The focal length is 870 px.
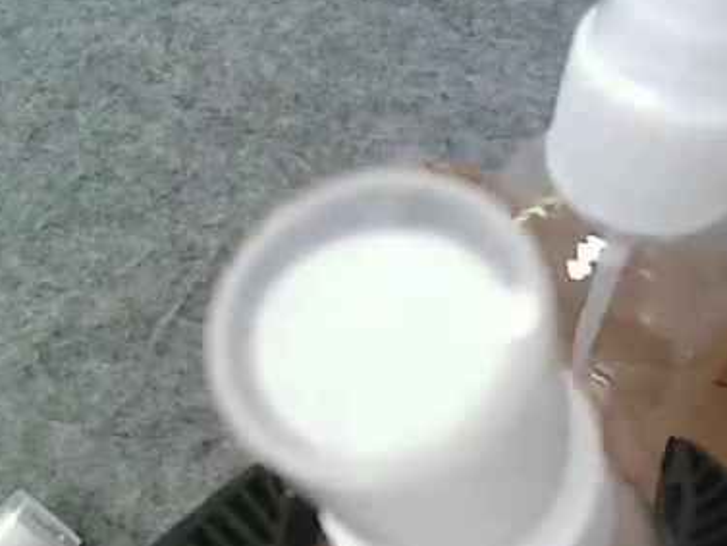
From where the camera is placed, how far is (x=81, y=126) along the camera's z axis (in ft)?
0.919

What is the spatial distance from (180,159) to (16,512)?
0.372ft

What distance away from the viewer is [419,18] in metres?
0.296

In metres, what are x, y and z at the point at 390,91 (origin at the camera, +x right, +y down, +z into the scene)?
(0.009, -0.058, 0.282)

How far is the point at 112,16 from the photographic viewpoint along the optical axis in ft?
0.986

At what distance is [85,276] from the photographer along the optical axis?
25.5 cm

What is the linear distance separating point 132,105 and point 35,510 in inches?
5.14

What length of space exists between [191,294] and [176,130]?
0.057 metres

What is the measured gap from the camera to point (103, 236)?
260mm

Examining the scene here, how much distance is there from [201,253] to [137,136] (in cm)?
4.8

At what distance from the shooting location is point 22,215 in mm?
266

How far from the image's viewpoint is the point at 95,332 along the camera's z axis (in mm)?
248

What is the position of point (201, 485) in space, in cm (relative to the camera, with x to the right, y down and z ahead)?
(-4.1, 5.4, 22.6)

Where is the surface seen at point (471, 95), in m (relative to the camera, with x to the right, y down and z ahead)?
(0.035, -0.057, 0.279)

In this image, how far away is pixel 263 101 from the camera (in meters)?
0.281

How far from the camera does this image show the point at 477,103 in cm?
27.8

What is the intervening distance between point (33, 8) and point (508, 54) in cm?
15.9

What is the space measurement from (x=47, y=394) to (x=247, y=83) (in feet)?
0.372
